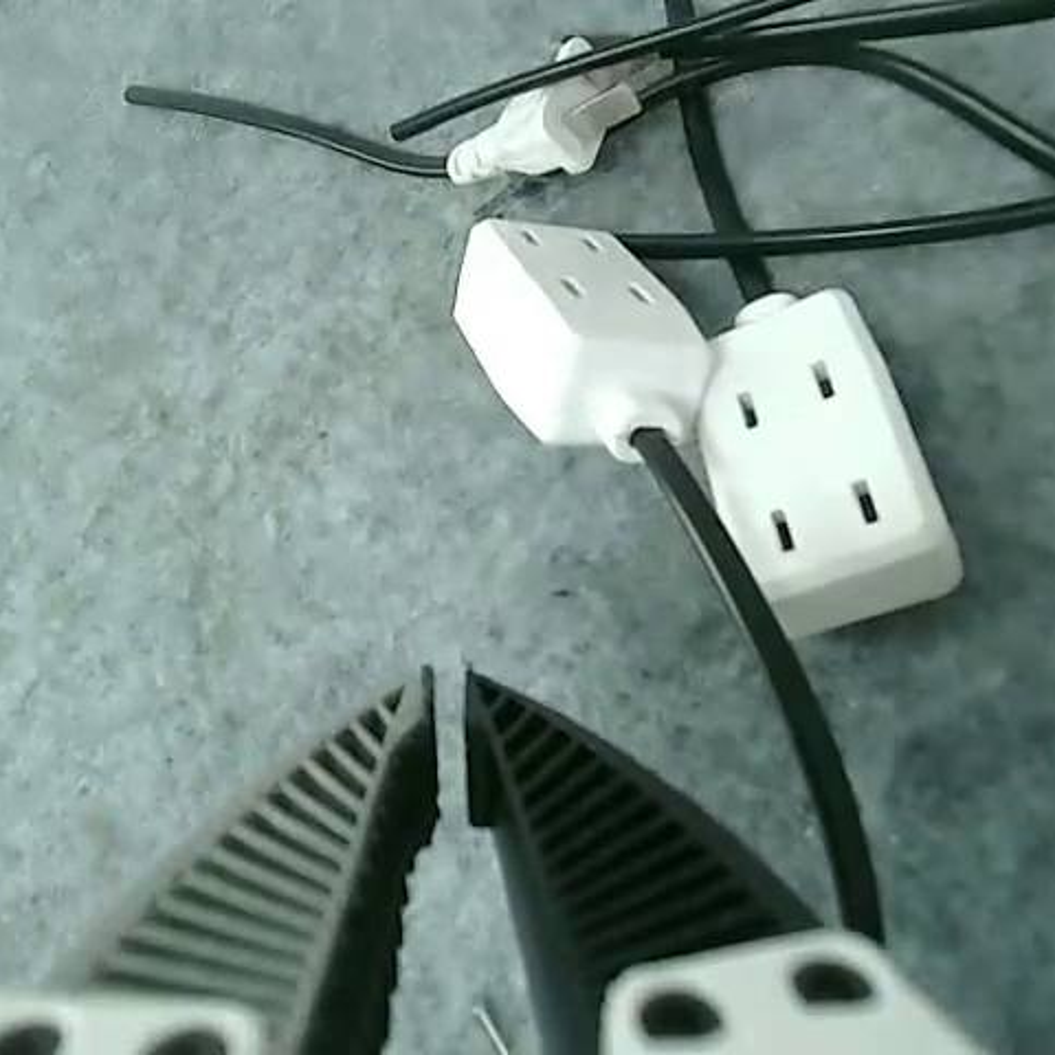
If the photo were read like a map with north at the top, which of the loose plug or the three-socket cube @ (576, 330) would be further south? the three-socket cube
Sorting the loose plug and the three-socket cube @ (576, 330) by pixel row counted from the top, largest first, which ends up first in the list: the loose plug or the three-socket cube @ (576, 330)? the three-socket cube
